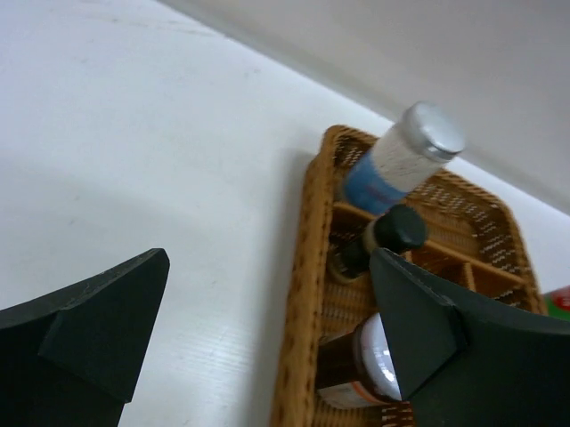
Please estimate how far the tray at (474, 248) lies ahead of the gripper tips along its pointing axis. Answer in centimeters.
~18.7 cm

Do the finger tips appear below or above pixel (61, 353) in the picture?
Above

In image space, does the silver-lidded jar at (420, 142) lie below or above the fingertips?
Above

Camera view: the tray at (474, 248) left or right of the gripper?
Right

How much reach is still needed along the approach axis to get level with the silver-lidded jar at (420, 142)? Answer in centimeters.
~15.1 cm

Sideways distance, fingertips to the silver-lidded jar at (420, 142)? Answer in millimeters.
124 mm right

